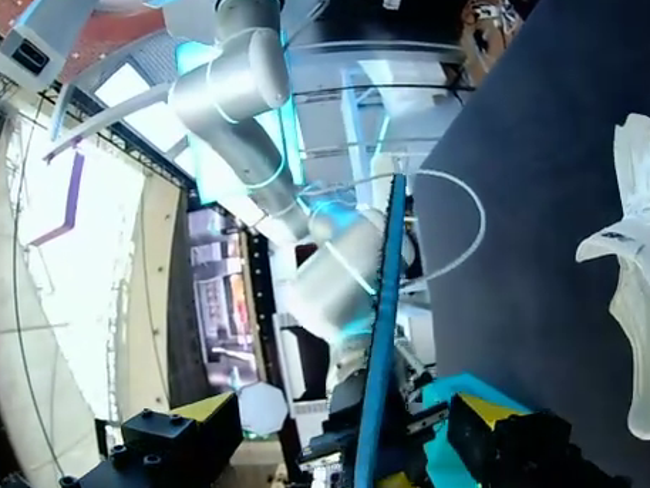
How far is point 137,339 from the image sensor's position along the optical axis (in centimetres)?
466.6

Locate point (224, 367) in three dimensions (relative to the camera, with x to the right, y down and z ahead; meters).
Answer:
(-2.406, 2.806, 6.317)

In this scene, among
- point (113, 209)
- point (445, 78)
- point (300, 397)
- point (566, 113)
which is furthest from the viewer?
point (300, 397)

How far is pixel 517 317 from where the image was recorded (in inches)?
18.61

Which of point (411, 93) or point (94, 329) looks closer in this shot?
point (411, 93)

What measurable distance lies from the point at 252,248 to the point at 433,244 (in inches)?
259.34

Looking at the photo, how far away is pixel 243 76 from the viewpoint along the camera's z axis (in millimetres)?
365

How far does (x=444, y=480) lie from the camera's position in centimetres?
58.2

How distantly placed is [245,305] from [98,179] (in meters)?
4.180

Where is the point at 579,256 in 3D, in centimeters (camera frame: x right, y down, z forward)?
(17.1, 0.2, 15.0)

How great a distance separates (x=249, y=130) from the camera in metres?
0.455

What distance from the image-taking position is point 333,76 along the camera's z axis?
8.145ft

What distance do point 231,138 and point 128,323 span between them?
574.7cm

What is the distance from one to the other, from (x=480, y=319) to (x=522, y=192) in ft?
1.114

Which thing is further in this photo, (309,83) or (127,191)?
(127,191)

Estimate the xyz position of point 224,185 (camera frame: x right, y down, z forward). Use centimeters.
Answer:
(-59.7, -35.6, 169.8)

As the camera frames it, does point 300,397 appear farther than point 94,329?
Yes

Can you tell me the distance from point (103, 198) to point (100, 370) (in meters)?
2.940

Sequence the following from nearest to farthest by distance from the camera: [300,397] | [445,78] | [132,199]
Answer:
[445,78]
[132,199]
[300,397]

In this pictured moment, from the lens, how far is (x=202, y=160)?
1658mm

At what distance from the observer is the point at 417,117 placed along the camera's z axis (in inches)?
81.64

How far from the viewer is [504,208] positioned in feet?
1.628

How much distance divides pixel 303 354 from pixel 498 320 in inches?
253.61
